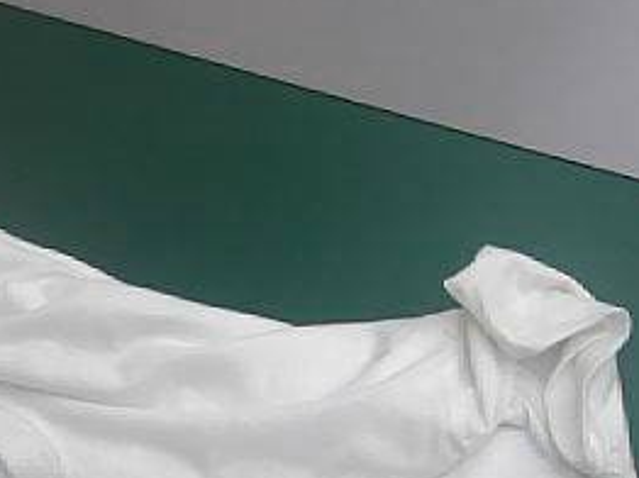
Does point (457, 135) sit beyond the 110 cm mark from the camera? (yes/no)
No

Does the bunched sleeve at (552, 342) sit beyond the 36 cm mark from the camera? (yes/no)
Yes

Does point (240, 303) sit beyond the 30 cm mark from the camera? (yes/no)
Yes

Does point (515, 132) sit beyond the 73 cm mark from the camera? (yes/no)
Yes

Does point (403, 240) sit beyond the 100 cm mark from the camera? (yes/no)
No

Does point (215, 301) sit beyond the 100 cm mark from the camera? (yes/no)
No

